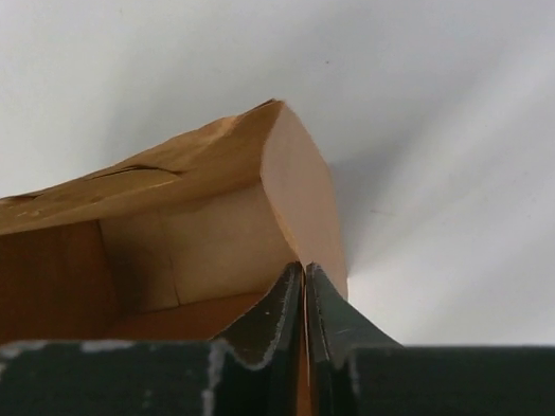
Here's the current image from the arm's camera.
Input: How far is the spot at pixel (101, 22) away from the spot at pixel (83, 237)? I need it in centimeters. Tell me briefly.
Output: Around 22.9 centimetres, point to point.
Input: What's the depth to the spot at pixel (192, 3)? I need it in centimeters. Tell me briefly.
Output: Roughly 44.7 centimetres from the viewpoint.
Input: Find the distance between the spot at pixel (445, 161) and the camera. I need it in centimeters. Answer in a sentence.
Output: That's 42.0 centimetres.
